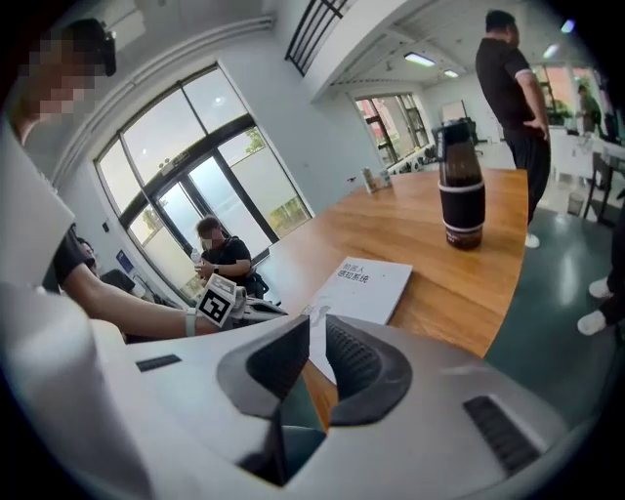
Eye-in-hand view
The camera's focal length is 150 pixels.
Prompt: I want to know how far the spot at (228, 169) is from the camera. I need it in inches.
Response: 97.5

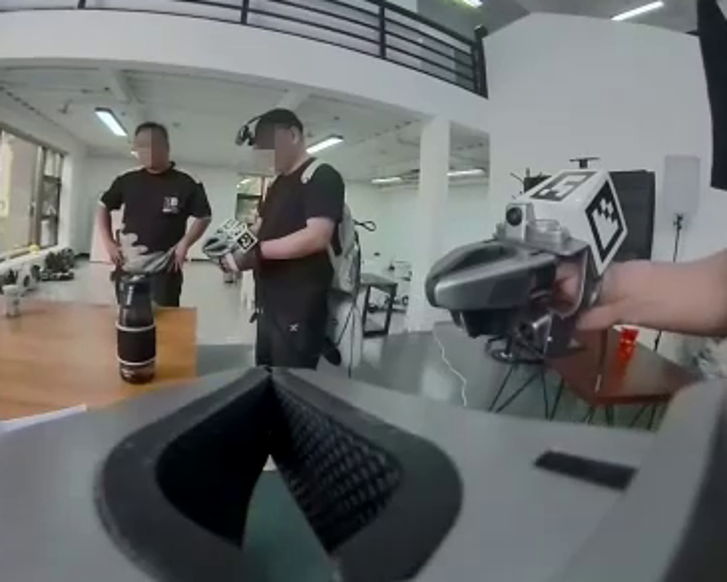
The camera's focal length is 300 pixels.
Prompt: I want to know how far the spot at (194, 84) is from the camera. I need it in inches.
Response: 93.1

